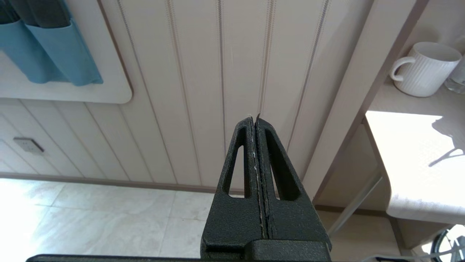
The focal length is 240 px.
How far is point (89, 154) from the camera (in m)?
0.944
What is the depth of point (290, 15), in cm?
52.3
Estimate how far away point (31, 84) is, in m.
0.689
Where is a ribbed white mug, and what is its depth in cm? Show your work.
Position in the image: (428, 64)
Edges: (408, 54), (443, 82)
Size in the image = √((443 - 408)² + (82 - 54)²) = 45 px
True size ≈ 8.9 cm
Depth = focal length × true size / size in the image = 240 × 8.9 / 45 = 47.5 cm
